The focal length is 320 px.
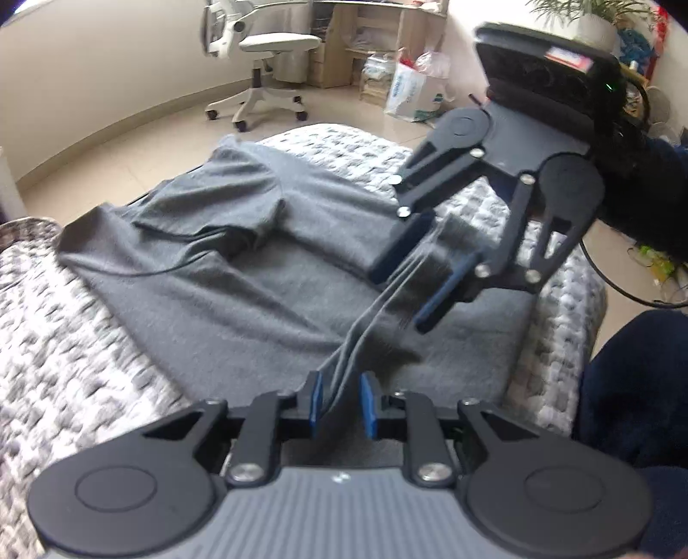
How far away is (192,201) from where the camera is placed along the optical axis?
0.29m

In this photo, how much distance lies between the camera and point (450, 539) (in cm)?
3.9

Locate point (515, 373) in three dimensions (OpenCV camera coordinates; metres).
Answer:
(0.139, 0.056, 0.223)

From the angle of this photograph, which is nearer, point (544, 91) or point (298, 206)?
point (544, 91)

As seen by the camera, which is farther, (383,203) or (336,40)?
(336,40)

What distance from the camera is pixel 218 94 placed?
175.3 cm

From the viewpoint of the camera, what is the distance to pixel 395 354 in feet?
0.68

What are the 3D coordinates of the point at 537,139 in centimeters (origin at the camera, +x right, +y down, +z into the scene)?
(12.3, -10.2, 15.3)

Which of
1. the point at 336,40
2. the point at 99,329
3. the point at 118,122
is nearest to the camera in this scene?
the point at 99,329

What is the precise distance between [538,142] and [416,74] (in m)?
1.69

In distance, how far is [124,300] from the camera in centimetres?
21.8

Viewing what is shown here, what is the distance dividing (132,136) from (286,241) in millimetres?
1846

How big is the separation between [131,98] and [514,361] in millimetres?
2192

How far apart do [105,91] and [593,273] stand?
2.23 metres

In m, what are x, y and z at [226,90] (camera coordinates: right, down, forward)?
(-0.790, -1.475, 1.774)

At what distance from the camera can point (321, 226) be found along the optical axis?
0.28m

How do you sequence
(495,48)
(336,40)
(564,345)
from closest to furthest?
(495,48)
(564,345)
(336,40)

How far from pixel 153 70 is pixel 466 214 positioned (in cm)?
207.0

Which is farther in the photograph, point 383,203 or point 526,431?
point 383,203

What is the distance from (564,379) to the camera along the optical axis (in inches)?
8.74

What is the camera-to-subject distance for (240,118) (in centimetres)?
135.5

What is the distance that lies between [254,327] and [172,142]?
5.182 ft

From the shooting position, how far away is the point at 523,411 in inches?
7.98
